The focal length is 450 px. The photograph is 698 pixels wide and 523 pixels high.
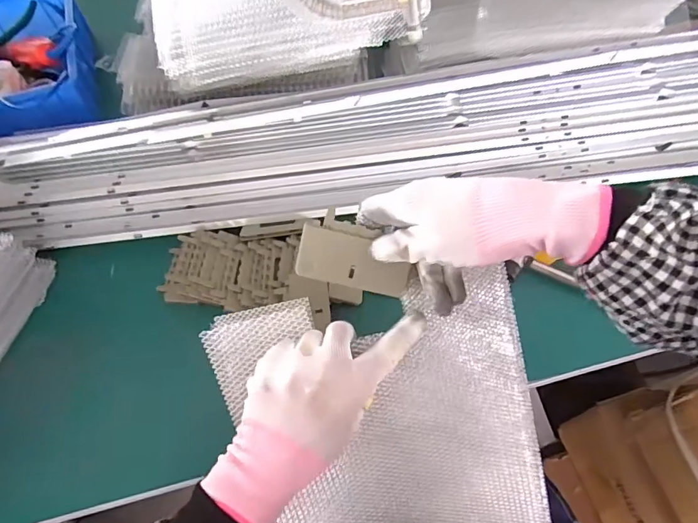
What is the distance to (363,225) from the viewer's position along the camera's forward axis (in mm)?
342

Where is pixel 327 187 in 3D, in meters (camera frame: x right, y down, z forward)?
(-0.027, -0.095, 0.578)

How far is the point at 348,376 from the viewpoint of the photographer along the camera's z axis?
332 millimetres

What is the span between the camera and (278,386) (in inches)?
12.74

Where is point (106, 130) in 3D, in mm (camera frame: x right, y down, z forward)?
(-295, -160, 547)

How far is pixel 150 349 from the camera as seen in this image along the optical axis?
550 mm

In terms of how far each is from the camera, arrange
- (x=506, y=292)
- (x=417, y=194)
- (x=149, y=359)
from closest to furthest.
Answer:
(x=417, y=194)
(x=506, y=292)
(x=149, y=359)

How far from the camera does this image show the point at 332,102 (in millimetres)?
553

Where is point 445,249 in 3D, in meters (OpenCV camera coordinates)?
(0.064, -0.008, 0.298)

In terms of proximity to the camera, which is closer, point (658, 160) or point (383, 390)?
point (383, 390)

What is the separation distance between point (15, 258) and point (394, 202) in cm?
44.1

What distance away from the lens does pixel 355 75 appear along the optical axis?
2.109 feet

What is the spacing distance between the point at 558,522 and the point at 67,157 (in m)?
0.70

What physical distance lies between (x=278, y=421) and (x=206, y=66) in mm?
371

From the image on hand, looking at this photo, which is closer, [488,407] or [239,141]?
[488,407]

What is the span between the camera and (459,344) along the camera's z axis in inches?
15.13

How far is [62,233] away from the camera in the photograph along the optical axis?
1.849 feet

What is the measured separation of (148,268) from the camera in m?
0.56

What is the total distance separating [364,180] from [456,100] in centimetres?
15.2

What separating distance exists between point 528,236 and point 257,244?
332 millimetres

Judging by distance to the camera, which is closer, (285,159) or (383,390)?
(383,390)

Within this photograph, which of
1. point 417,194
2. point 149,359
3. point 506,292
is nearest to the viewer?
point 417,194

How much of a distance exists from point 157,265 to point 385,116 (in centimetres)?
34.2
